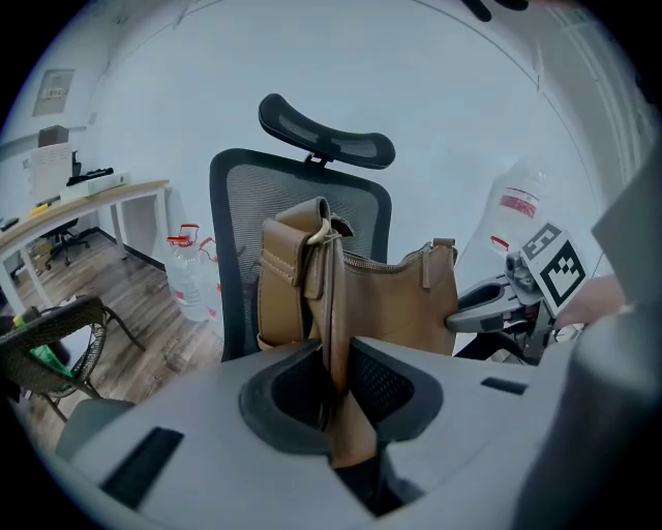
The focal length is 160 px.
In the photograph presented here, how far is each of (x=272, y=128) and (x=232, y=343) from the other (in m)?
0.430

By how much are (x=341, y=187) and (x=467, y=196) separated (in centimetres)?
65.3

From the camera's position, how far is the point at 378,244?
477mm

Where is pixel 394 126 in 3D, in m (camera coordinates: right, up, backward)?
(0.255, 0.559, -0.494)

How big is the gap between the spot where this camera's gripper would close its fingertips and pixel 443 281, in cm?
17.0

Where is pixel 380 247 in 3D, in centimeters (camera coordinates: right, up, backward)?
(14.9, 4.7, -47.5)

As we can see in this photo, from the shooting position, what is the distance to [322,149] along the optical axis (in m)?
0.320

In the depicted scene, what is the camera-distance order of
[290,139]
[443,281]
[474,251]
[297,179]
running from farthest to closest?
[474,251] > [297,179] > [290,139] > [443,281]

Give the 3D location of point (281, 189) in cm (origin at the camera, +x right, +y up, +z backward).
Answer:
(-13.0, 18.7, -36.8)

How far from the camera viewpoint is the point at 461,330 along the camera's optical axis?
0.160 metres

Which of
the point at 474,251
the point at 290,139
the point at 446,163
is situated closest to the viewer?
the point at 290,139

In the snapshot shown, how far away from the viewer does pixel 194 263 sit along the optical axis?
576 mm

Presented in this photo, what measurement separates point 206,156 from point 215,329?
890 mm

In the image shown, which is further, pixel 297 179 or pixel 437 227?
pixel 437 227

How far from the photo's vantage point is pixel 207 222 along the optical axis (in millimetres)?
645

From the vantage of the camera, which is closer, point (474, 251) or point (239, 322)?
point (239, 322)

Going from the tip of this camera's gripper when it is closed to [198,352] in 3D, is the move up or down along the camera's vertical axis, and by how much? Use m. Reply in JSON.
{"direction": "down", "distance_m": 0.412}

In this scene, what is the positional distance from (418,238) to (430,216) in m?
0.121

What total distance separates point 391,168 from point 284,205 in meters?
0.495

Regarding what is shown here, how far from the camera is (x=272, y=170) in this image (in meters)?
0.357

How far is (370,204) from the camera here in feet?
1.606

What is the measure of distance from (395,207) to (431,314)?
1.923 feet

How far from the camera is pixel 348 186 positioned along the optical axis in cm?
46.5

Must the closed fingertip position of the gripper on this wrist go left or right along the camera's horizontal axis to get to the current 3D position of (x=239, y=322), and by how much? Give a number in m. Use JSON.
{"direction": "left", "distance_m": 0.191}

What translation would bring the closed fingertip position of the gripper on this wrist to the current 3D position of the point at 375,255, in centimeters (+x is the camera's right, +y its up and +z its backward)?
(12.6, 7.7, -36.1)

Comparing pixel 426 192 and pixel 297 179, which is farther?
pixel 426 192

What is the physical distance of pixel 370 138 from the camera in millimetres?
369
